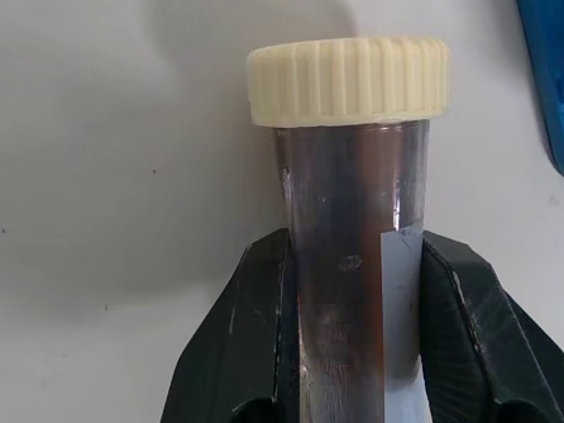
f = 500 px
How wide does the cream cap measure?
Roughly 1.2 cm.
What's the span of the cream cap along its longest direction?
It measures roughly 3.3 cm.
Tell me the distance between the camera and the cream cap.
7.3 cm from the camera.
